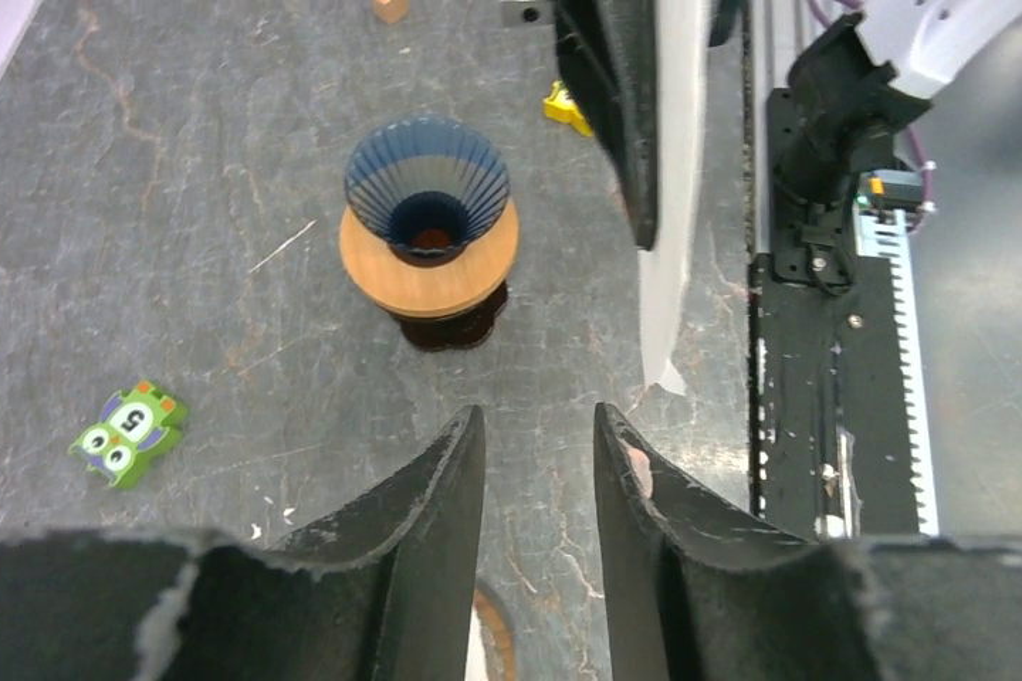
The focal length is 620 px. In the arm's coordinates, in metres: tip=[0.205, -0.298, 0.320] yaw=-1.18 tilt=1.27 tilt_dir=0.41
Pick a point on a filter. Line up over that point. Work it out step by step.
Filter: pixel (427, 180)
Where the gripper would land: (555, 534)
Offset right in the picture ≈ -0.081 m
Offset up in the picture ≈ 0.215 m
Picture right, in the arm's axes = (cos(yaw), sin(yaw)) = (cos(-1.18), sin(-1.18)) = (0.381, -0.925)
Picture up, in the arm's axes = (-sin(yaw), cos(yaw)) = (0.925, 0.381)
Move = offset right × picture right + offset up × picture up = -0.081 × (0.381, -0.925) + 0.215 × (0.925, 0.381) = (0.168, 0.157) m
Goal = tip + move = (0.205, -0.298) + (0.168, 0.157) = (0.373, -0.141) m
Length of the move = √(0.168² + 0.157²) = 0.230 m
Already lined up (within 0.02 m)? 0.230 ≥ 0.02, so no
